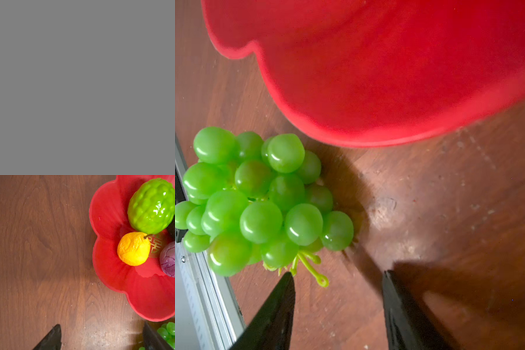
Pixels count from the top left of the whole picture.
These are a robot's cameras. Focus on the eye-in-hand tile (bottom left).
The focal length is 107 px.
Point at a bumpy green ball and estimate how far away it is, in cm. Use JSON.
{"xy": [152, 206], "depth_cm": 15.7}
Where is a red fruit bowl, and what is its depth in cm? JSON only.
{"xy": [159, 297], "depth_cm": 17.7}
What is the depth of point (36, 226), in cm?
19.0
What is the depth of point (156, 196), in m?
0.15
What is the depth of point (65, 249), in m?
0.19
